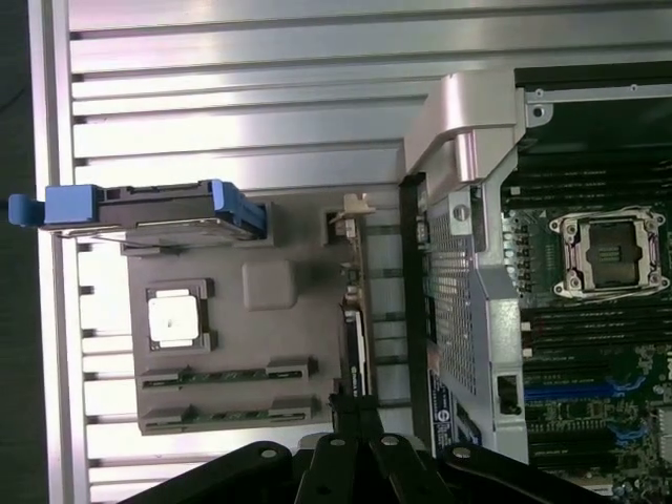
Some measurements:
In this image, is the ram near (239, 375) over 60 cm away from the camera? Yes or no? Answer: no
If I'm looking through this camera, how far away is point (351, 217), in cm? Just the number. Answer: 29.5
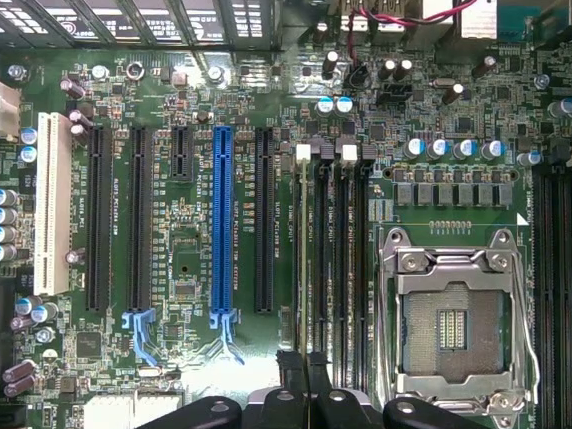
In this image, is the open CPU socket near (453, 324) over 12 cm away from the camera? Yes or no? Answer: yes
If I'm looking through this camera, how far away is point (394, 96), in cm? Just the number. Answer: 20.1
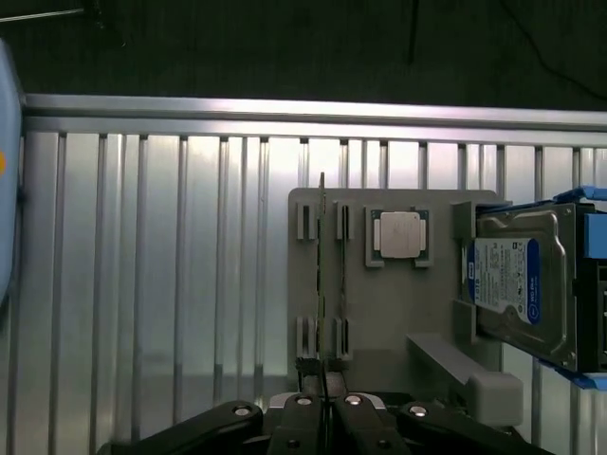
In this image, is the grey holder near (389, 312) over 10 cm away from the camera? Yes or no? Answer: yes
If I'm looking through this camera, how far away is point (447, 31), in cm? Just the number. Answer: 127.2
